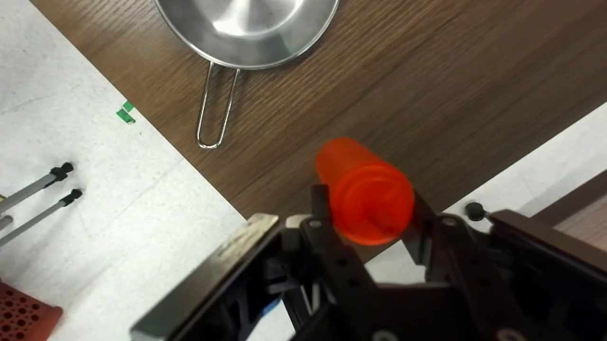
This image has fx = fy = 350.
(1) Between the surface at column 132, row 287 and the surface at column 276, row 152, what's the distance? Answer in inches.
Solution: 43.1 inches
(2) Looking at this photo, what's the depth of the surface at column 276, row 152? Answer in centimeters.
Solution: 31.9 centimeters
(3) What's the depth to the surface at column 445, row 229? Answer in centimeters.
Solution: 12.1 centimeters
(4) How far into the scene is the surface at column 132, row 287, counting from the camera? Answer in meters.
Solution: 1.172 meters
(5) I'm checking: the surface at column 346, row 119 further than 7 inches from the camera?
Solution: yep
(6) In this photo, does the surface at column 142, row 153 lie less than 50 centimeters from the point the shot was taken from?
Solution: nope
